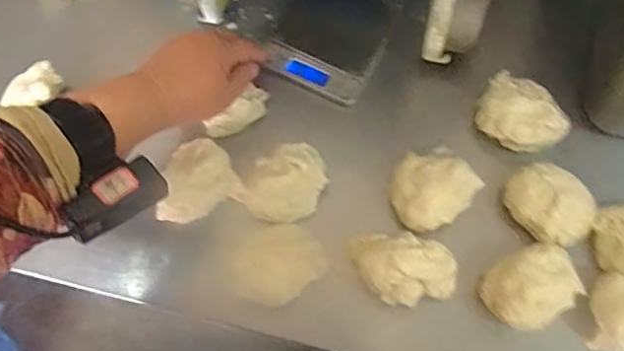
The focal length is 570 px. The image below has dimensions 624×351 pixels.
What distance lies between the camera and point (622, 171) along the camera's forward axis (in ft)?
1.885

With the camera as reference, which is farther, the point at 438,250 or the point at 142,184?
the point at 438,250

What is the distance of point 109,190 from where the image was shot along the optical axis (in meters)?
0.400

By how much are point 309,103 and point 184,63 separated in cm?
20.5

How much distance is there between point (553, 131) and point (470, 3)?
0.132 meters

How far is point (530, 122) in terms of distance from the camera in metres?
0.494

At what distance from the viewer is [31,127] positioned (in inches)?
14.78

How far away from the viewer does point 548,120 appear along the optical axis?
0.489m

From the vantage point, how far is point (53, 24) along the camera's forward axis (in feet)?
2.008

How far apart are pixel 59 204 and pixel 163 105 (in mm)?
114

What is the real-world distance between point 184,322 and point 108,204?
794mm

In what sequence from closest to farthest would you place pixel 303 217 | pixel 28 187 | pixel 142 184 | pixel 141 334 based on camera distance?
pixel 28 187 < pixel 142 184 < pixel 303 217 < pixel 141 334

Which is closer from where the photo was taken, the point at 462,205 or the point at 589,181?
the point at 462,205

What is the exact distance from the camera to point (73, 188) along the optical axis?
1.278 ft

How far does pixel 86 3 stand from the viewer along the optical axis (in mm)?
606

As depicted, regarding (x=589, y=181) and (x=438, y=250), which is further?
(x=589, y=181)

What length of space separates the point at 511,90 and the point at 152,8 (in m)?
0.387

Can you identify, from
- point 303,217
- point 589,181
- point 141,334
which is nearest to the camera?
point 303,217

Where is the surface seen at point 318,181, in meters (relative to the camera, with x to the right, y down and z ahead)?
(0.006, 0.006, 0.496)

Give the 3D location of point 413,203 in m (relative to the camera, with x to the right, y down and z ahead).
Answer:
(0.086, 0.024, 0.480)

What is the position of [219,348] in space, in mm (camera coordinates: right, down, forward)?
(-186, 350, 1150)

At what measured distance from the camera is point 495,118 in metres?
0.510

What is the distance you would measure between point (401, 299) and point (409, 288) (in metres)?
0.012
